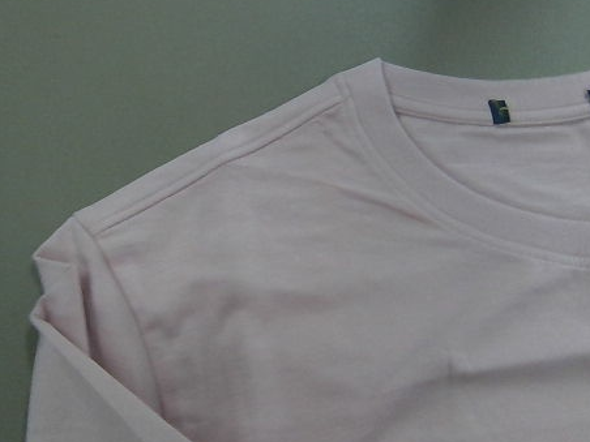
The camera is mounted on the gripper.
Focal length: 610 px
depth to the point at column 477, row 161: 273 millimetres.
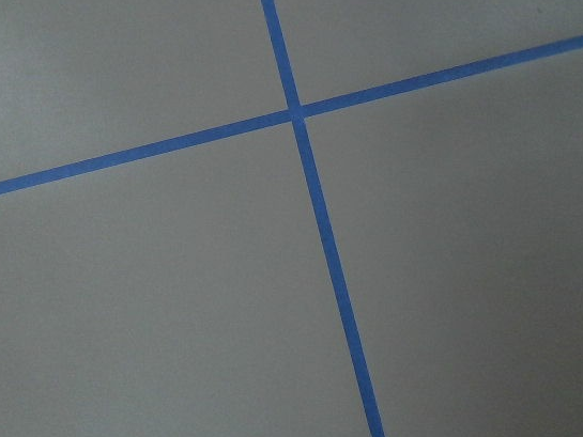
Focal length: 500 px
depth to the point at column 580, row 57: 389 millimetres.
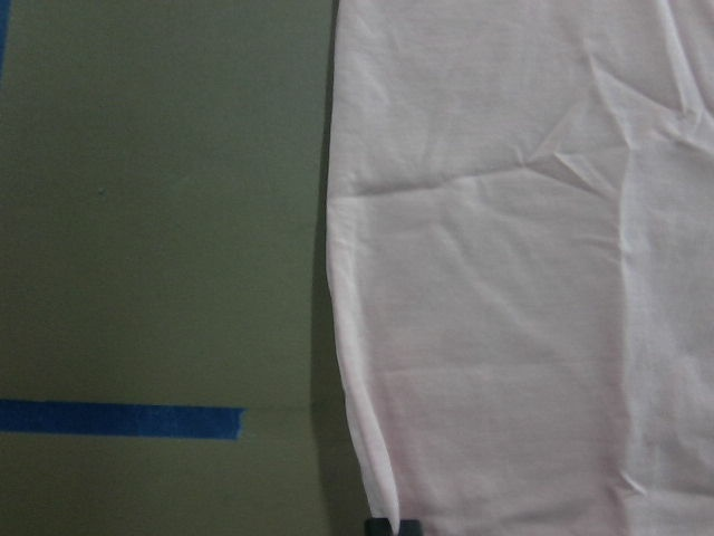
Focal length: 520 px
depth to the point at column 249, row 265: 174 millimetres.
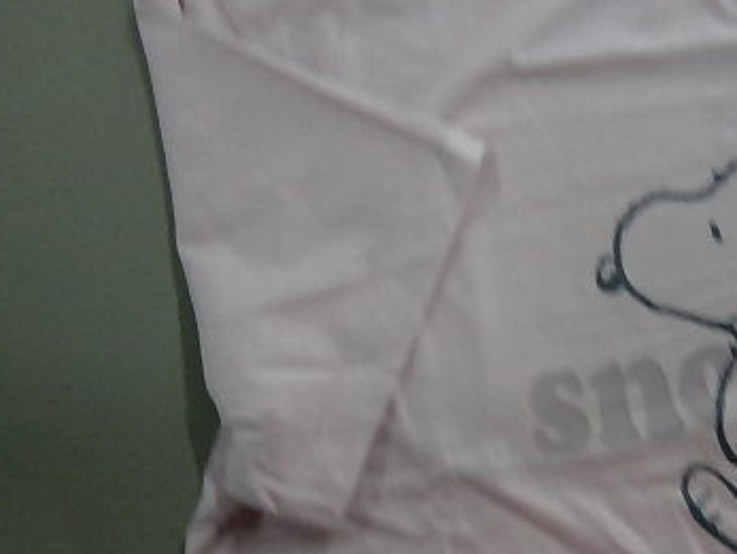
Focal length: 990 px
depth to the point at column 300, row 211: 423 millimetres.
